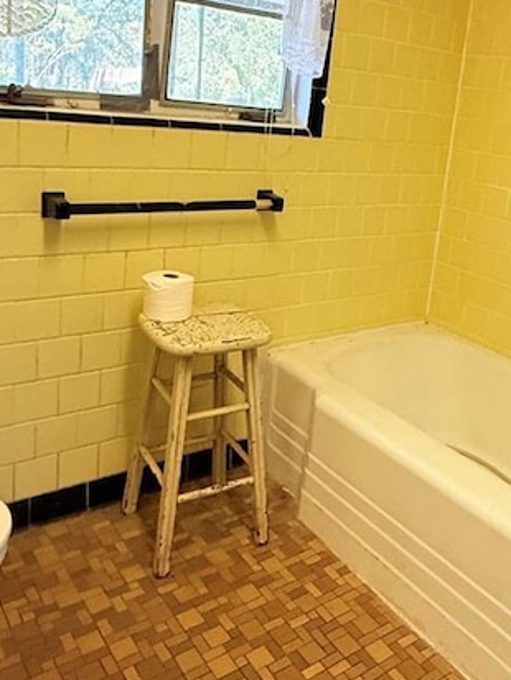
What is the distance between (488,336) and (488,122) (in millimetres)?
829

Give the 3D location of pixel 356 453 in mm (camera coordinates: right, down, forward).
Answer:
(301, 316, 1977)

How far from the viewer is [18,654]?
177 centimetres

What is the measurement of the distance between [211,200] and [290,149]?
12.8 inches

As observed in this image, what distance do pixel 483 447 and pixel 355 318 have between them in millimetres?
679

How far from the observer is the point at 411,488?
1801 mm

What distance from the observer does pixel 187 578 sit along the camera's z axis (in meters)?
2.00

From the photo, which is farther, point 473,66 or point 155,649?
point 473,66

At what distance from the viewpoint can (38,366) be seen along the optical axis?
2.02 m

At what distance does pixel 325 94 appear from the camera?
2139mm

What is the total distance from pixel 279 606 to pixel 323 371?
0.70m

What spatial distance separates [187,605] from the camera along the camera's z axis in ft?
6.27

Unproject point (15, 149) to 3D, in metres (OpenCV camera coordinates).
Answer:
(-0.60, -0.50, 1.75)

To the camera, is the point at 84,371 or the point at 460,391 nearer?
the point at 84,371

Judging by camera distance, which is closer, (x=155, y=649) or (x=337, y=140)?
(x=155, y=649)

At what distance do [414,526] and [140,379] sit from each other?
0.94 metres

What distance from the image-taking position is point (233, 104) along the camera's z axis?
207cm

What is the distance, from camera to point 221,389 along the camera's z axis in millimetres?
2221

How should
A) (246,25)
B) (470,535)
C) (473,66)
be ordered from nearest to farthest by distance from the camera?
(470,535) → (246,25) → (473,66)

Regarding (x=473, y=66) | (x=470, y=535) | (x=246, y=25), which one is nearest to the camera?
(x=470, y=535)

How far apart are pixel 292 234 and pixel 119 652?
128cm

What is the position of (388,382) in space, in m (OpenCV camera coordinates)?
(0.51, 0.15, 2.52)

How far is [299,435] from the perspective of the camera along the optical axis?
2232 millimetres
